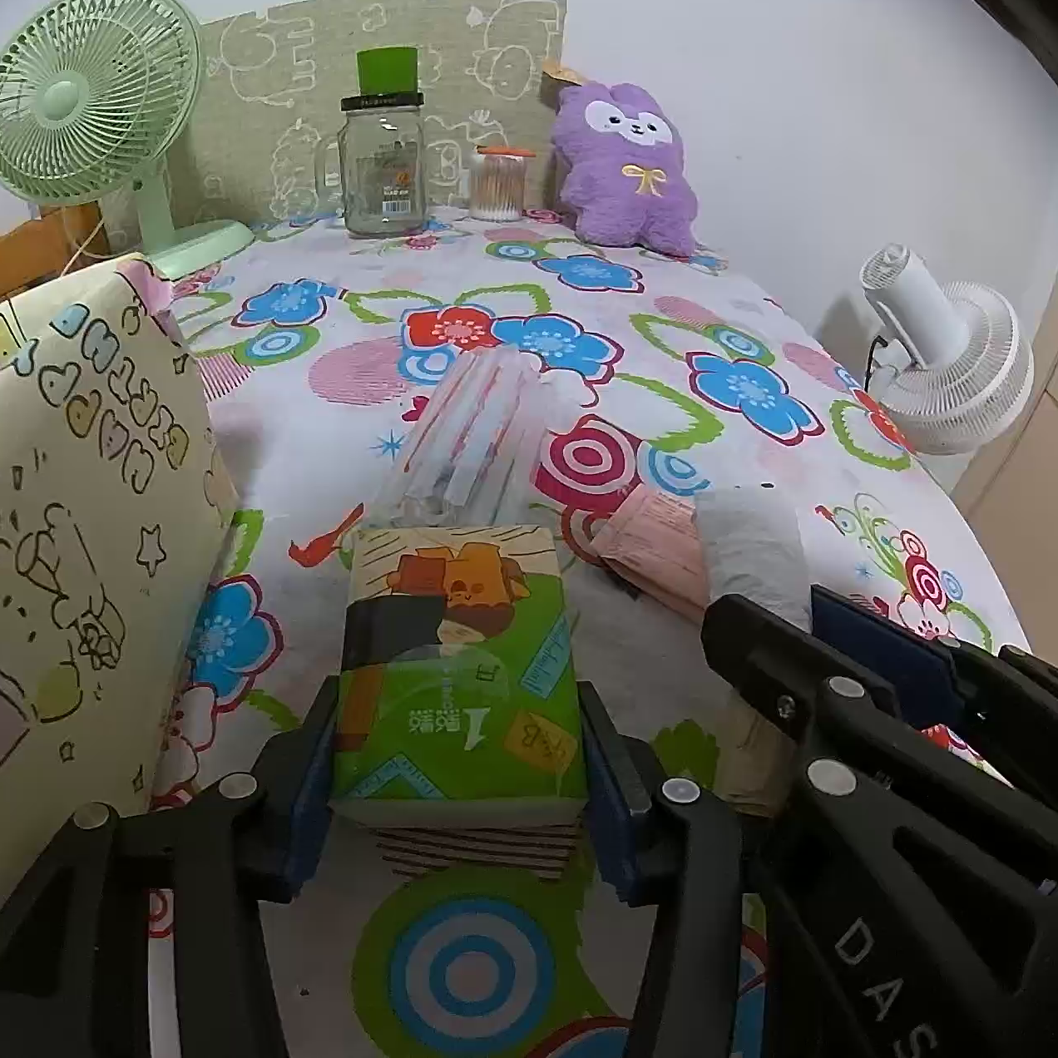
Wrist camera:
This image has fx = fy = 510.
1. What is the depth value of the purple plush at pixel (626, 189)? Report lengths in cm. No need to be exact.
About 35 cm
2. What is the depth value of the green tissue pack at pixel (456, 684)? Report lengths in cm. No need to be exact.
About 10 cm
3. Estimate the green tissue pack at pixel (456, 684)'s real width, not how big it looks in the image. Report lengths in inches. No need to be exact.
About 2 in
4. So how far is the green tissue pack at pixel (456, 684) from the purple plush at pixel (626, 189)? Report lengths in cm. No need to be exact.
About 46 cm
